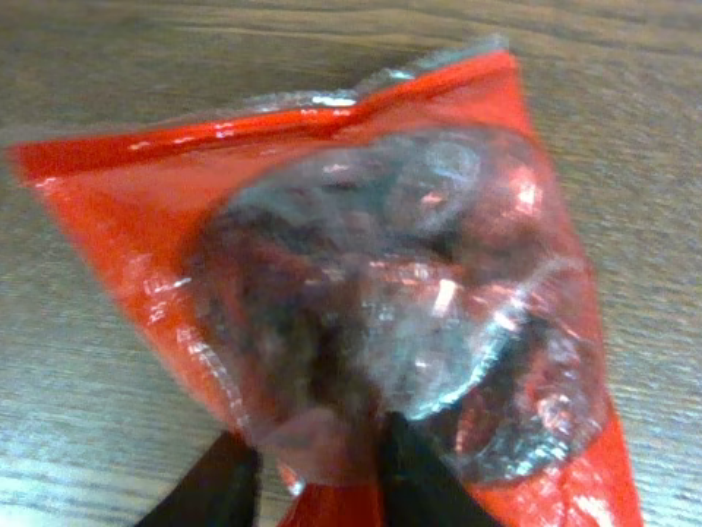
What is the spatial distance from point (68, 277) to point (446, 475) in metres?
0.120

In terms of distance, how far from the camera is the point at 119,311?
0.435ft

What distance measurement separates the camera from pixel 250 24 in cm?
13.5

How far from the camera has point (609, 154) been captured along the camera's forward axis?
127 millimetres

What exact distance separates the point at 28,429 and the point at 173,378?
4.8 cm

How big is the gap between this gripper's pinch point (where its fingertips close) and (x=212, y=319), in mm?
32

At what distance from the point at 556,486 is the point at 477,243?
0.058m

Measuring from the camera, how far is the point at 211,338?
0.331ft

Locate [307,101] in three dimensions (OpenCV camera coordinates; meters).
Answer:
(-0.012, -0.043, 0.126)

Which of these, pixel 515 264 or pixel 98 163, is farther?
pixel 98 163

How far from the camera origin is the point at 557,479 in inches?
4.25

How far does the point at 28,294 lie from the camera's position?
0.441 feet

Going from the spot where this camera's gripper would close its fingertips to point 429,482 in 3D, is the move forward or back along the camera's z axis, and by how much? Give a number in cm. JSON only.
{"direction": "back", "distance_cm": 2.9}

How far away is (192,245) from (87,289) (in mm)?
52

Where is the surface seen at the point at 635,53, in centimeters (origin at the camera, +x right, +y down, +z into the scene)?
(7.4, -5.5, 12.8)

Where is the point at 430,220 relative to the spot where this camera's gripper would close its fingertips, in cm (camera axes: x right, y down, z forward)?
(2.4, -4.4, 0.6)

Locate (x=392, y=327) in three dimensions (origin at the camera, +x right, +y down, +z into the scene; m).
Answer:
(0.008, 0.012, 0.091)

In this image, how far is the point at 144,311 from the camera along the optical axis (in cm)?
12.7

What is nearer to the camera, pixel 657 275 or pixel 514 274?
pixel 514 274

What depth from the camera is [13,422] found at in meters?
0.133

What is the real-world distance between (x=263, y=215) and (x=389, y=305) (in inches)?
1.28

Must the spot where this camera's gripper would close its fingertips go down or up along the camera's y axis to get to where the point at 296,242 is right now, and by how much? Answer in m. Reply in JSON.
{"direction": "up", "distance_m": 0.039}

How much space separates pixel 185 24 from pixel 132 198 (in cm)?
5.9

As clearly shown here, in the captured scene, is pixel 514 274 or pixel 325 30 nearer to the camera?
pixel 514 274

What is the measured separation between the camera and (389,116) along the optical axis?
0.115 meters
